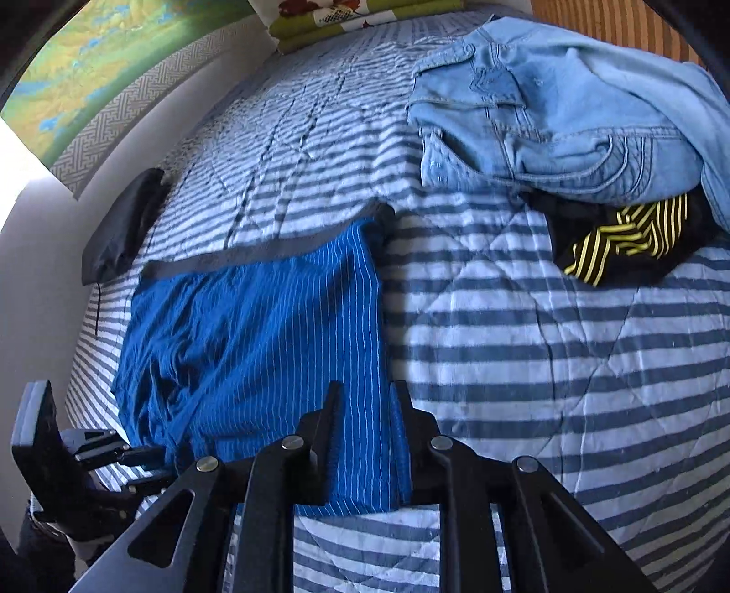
If I'm looking through this camera, how far away is the point at column 442, row 400? Tell me briefly.
Depth: 14.7 centimeters.
what is distance of the point at column 535, row 381 to the camera
Answer in a sentence.
It's about 13.1 centimeters away.
How far does the camera sit from the point at column 237, row 259? Tell me briefly.
Looks like 25.8 centimeters.
I'd like to know how much farther the point at column 289, row 145 is than the point at column 423, row 170 from where the camera is. Tell me briefly.
Close to 12.3 centimeters.
Which is the far one, the point at column 183, row 346 or the point at column 445, row 100? Tell me briefly.
Farther: the point at column 183, row 346
How far are the point at column 445, row 100 and the point at column 535, row 381 from each other? Tell me briefly.
22.6 centimeters or so.
how far apart the point at column 183, row 346 and the point at column 442, row 400
Answer in a sentence.
It's about 22.5 centimeters.
